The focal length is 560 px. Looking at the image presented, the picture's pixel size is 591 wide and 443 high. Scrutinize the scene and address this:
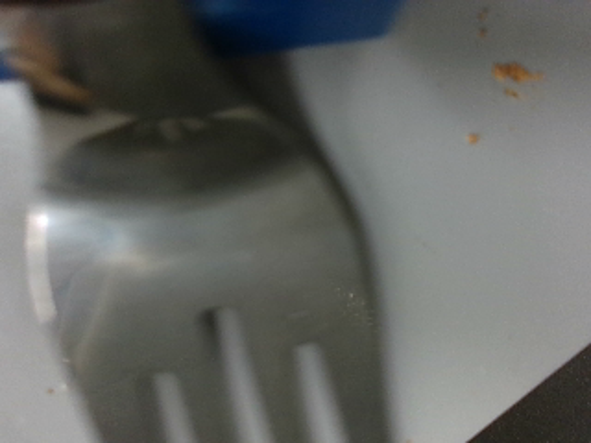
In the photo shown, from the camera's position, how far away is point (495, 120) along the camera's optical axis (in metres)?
0.075

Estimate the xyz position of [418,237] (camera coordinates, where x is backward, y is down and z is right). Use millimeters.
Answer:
(-79, 3, 16)

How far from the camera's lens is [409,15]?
0.227ft

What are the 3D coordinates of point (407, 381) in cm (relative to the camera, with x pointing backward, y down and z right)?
(-8.7, 2.5, 1.6)

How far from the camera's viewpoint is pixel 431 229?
0.079 metres

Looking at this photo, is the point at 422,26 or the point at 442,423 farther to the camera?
the point at 442,423

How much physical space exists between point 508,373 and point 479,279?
0.057 ft

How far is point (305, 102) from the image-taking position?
0.071 metres

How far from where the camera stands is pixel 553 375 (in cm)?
8.9

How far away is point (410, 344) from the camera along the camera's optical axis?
0.085 m

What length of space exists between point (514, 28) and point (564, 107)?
13 millimetres

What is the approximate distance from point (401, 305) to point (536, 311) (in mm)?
21

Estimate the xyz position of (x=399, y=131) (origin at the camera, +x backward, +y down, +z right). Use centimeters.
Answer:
(-7.4, -1.1, 1.2)

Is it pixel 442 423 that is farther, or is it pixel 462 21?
pixel 442 423

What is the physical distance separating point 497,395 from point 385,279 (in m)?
0.029

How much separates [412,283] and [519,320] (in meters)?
0.018

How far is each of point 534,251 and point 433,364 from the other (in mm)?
22

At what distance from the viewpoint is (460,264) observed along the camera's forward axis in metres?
0.081

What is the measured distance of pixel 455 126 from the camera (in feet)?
0.244

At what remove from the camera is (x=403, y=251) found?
0.079 m
